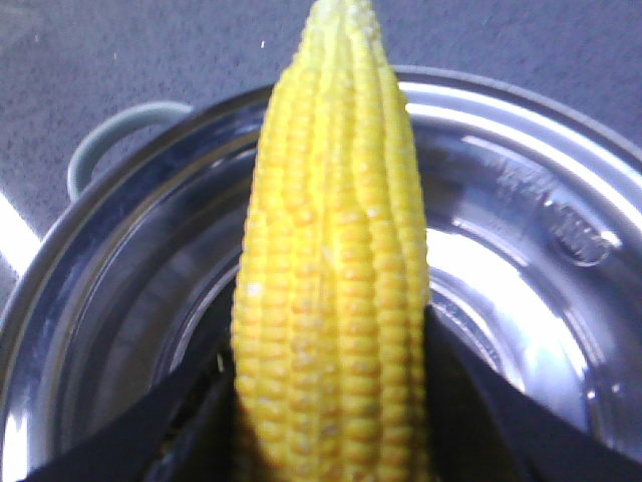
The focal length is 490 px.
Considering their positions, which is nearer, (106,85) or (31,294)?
(31,294)

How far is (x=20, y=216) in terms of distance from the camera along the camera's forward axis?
1.171ft

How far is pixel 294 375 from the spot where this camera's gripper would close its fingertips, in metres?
0.024

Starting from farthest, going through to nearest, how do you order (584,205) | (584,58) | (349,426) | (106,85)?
1. (106,85)
2. (584,58)
3. (584,205)
4. (349,426)

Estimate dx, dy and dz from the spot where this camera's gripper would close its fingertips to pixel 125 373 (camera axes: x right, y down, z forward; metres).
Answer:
(-0.073, 0.020, 0.065)

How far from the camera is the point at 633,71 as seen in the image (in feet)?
1.214

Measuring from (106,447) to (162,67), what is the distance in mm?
406

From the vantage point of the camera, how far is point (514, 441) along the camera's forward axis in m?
0.069

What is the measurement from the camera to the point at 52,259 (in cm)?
17.7

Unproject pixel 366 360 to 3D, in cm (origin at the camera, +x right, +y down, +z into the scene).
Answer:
(0.9, 2.5, 9.6)

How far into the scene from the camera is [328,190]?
10.4 centimetres

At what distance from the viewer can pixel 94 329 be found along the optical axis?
17.9cm

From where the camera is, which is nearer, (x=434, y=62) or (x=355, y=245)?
(x=355, y=245)

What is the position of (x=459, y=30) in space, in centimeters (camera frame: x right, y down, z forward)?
(11.8, -16.5, 41.3)

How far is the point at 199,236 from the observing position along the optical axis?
0.205 meters

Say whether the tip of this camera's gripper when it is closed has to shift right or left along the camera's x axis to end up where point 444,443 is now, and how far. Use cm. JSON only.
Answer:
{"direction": "right", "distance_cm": 2.2}

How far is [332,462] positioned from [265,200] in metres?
0.054

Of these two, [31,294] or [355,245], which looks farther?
[31,294]

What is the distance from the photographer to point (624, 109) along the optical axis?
352 millimetres

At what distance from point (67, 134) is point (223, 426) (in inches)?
14.26

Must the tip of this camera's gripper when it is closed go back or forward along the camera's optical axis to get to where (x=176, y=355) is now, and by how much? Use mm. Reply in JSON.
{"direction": "forward", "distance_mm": 77}

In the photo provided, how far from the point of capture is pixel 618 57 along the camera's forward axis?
1.243 feet

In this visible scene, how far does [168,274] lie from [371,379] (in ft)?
0.418

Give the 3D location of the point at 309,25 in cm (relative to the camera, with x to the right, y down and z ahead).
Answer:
(-0.2, -5.1, 12.5)

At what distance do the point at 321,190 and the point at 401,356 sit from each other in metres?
0.038

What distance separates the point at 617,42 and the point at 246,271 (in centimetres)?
40.6

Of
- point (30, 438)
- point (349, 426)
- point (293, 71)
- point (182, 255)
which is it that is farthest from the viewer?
point (182, 255)
